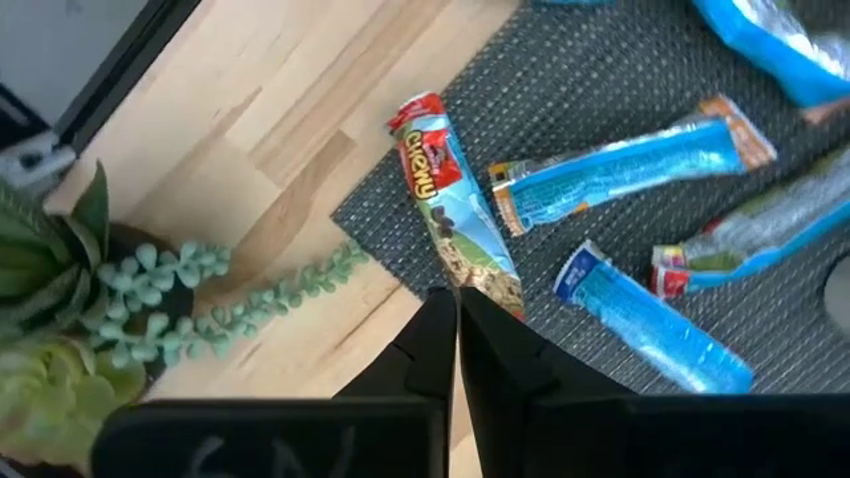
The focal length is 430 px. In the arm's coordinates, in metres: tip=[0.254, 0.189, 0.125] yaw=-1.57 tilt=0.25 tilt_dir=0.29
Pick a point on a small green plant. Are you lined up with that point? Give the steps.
Small green plant: pixel (80, 306)
Spot straight below the gripper: (460, 249)
Gap right in the picture ≈ -0.154 m
Gap up in the picture ≈ -0.017 m
Picture right, in the arm's axes = (cos(yaw), sin(yaw)) = (cos(-1.57), sin(-1.57)) = (0.001, -1.000)
Picture up, in the arm's axes = (-sin(yaw), cos(yaw)) = (1.000, 0.001)
Move = gap right × picture right + gap up × picture up = -0.154 × (0.001, -1.000) + (-0.017) × (1.000, 0.001) = (-0.017, 0.154) m
Goal = tip + move = (0.254, 0.189) + (-0.017, 0.154) = (0.237, 0.343) m
Distance to move = √((-0.017)² + 0.154²) = 0.155 m
Lined up (within 0.02 m)? 0.155 ≥ 0.02, so no
